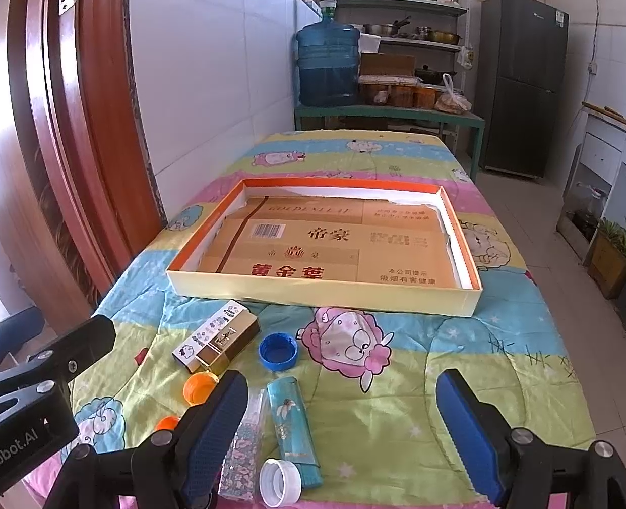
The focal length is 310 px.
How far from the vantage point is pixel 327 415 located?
19.2 centimetres

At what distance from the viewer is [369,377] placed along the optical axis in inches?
8.49

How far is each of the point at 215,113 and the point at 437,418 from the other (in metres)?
0.64

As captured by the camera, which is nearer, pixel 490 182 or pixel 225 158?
pixel 225 158

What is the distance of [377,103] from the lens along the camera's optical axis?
1215mm

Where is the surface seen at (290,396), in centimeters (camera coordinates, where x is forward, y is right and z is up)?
(19.6, -1.7, -9.6)

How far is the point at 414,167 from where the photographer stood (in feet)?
1.89

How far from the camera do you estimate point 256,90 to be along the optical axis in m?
0.78

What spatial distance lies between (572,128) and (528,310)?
2385mm

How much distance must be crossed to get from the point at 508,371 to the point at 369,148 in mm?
593

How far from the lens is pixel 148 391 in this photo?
0.21 metres

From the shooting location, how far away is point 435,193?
16.50 inches

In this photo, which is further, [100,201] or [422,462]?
[100,201]

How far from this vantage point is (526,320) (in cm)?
24.3

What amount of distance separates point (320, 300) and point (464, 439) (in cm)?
20.3

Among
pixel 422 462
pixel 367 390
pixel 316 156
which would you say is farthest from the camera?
pixel 316 156

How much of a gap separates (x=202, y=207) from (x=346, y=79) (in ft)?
3.36

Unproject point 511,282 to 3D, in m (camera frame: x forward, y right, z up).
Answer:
(0.288, 0.217, -0.025)

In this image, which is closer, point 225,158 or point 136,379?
point 136,379

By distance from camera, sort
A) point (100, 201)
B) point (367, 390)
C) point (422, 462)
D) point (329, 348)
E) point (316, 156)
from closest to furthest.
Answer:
1. point (422, 462)
2. point (367, 390)
3. point (329, 348)
4. point (100, 201)
5. point (316, 156)

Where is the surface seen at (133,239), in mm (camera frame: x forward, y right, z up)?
(390, -256, 28)

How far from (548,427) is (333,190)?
39.7 centimetres

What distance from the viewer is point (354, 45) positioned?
1.08 m
